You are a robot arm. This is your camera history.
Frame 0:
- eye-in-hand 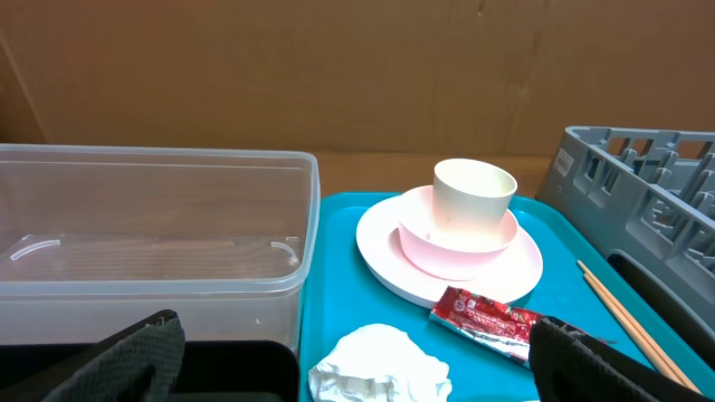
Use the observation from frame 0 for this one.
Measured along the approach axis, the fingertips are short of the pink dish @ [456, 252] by 19.5 cm.
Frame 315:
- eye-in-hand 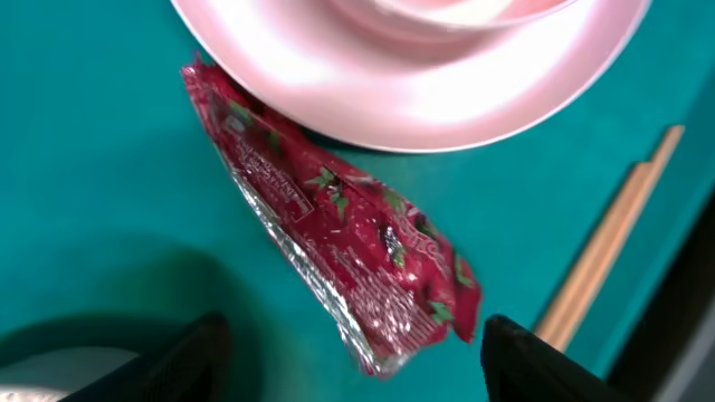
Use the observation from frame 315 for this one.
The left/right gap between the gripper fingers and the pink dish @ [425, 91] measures 2.6 cm right.
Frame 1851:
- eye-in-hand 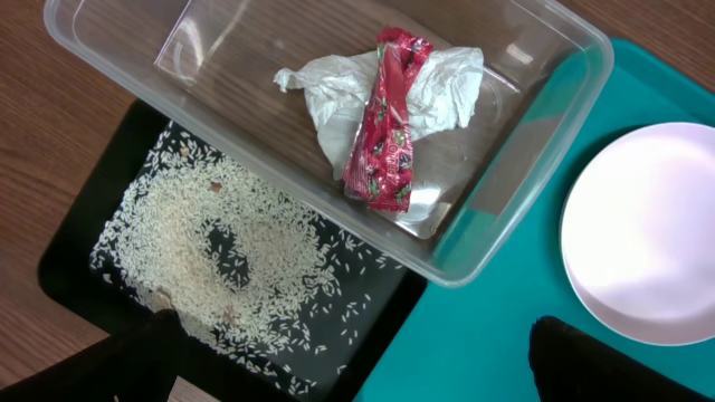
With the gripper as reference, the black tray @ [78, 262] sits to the left.
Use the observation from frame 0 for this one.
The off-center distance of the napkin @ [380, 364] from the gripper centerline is 1.3 cm right.
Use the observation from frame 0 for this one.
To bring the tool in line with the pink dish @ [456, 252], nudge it right.
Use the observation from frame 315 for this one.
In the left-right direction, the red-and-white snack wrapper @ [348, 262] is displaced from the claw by 0.3 cm left.
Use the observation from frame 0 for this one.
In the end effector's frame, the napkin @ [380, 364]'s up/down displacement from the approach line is 11.2 cm down.
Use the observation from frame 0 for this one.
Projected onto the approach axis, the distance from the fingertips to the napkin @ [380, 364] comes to 8.2 cm.
